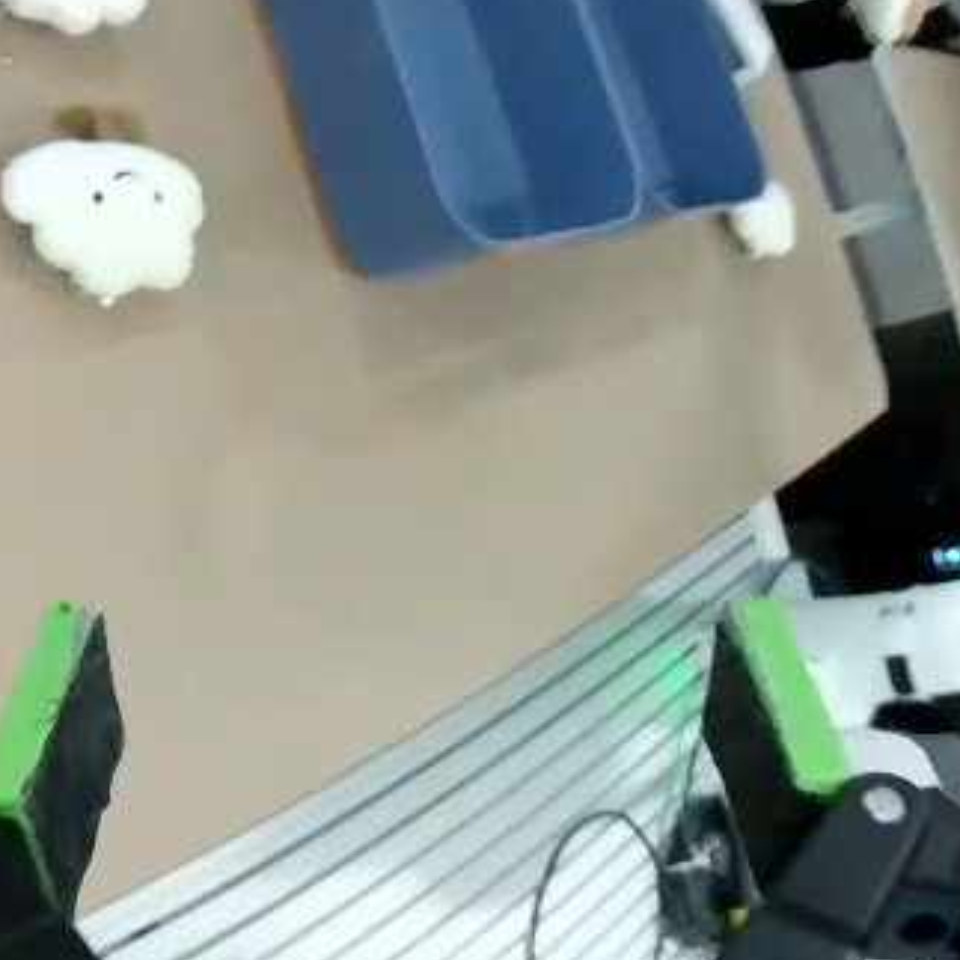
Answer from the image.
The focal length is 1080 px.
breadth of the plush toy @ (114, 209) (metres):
0.092
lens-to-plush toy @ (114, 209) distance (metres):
0.471
